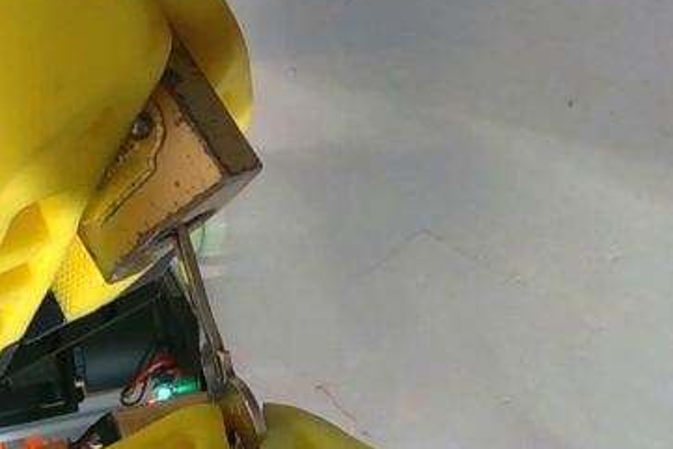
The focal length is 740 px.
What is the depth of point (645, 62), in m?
0.099
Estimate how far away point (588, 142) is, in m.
0.112
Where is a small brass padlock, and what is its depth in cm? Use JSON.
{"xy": [181, 166], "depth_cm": 8.8}
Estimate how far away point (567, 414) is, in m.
0.125
